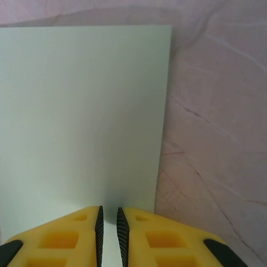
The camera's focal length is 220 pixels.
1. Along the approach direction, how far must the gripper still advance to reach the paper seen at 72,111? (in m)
The paper seen at 72,111 is 0.013 metres ahead.
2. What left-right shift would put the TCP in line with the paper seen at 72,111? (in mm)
16 millimetres to the left, approximately.
